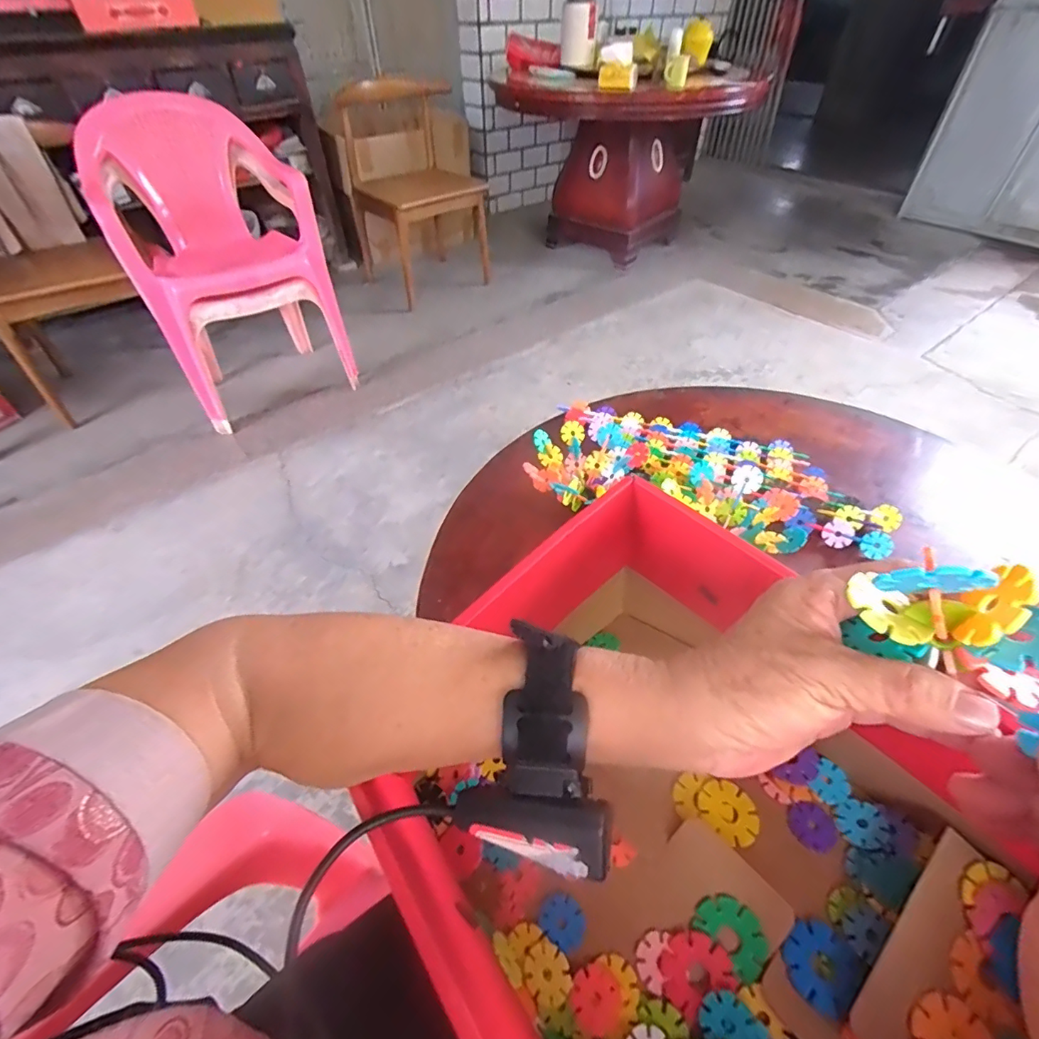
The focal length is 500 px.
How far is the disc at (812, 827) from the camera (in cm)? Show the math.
Edges: (791, 805), (833, 847)
Real span ≈ 4.3 cm
Span in the image = √((833 - 791)² + (847 - 805)²) = 59 px
Distance = focal length × real span / span in the image = 500 × 4.3 / 59 = 36.4 cm
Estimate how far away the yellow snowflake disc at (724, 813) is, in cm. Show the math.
Edges: (701, 786), (757, 836)
Real span ≈ 5.5 cm
Span in the image = √((757 - 701)² + (836 - 786)²) = 75 px
Distance = focal length × real span / span in the image = 500 × 5.5 / 75 = 36.7 cm
